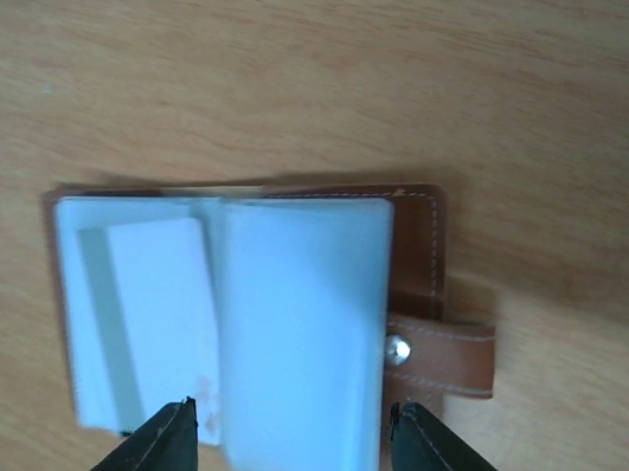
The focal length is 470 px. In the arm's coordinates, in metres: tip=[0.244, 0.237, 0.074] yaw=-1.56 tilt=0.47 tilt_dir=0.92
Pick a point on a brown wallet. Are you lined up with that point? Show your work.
Brown wallet: at (437, 357)
Where the gripper would land: (349, 356)
Error right in the image ≈ 0.024 m
Error up in the image ≈ 0.001 m
Image right, in the arm's axes = (cos(yaw), sin(yaw)) = (cos(-1.56), sin(-1.56)) = (0.011, -1.000)
Image up, in the arm's axes = (-sin(yaw), cos(yaw)) = (1.000, 0.011)
Move = error right × image right + error up × image up = 0.024 × (0.011, -1.000) + 0.001 × (1.000, 0.011) = (0.001, -0.024) m
Goal = tip + move = (0.244, 0.237) + (0.001, -0.024) = (0.245, 0.213) m
Length of the move = √(0.001² + (-0.024)²) = 0.024 m
Lined up (within 0.02 m)? 0.024 ≥ 0.02, so no
